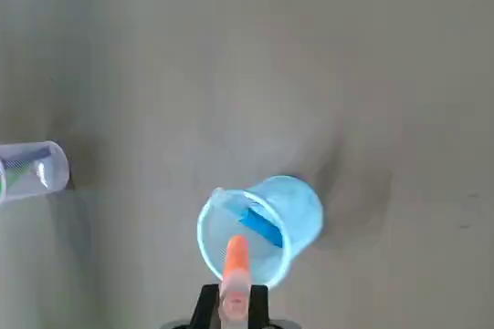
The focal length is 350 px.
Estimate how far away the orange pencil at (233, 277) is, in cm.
17.5
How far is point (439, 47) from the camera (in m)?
0.293
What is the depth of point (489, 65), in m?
0.280
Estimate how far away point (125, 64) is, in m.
0.448
